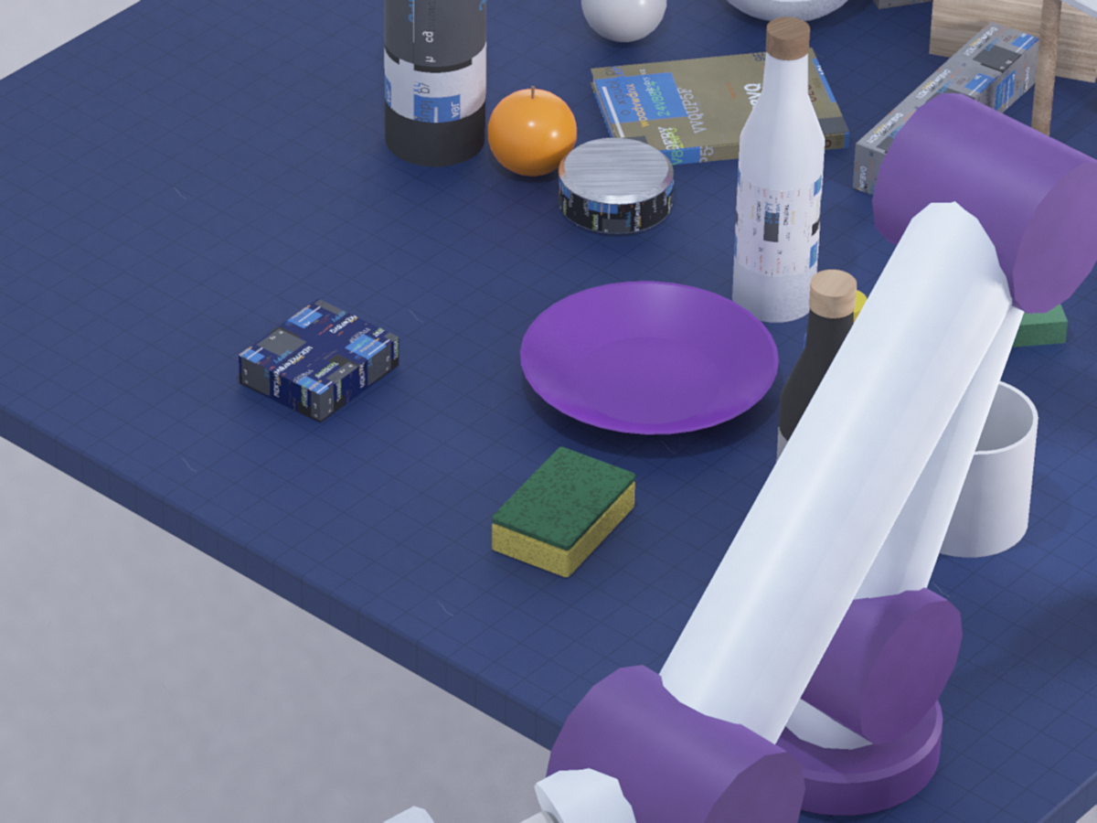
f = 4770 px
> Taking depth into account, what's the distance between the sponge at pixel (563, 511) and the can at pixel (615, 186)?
0.4 meters
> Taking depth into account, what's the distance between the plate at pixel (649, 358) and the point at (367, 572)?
0.3 meters
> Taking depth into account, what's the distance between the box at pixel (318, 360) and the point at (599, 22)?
0.5 meters
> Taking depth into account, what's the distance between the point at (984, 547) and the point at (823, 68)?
0.6 meters
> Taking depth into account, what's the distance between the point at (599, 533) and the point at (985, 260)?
0.5 meters
